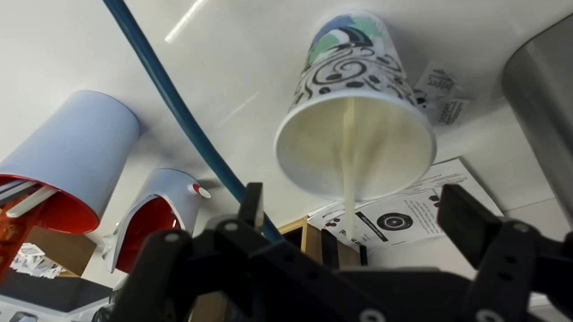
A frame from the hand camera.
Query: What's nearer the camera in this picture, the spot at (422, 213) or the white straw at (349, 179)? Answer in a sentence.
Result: Comparing the spot at (422, 213) with the white straw at (349, 179), the nearer to the camera is the white straw at (349, 179).
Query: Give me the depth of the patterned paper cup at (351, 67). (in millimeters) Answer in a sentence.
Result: The patterned paper cup at (351, 67) is at a depth of 171 mm.
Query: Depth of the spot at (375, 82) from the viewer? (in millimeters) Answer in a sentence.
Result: From the viewpoint of this photo, the spot at (375, 82) is 159 mm away.
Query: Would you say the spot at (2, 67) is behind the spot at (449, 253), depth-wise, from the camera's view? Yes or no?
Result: No
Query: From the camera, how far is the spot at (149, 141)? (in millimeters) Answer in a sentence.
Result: The spot at (149, 141) is at a depth of 369 mm.
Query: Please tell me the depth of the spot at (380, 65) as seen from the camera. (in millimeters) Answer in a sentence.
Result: The camera sees the spot at (380, 65) at a depth of 175 mm.
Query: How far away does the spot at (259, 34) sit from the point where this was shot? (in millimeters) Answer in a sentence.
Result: Seen from the camera, the spot at (259, 34) lies at a depth of 255 mm.
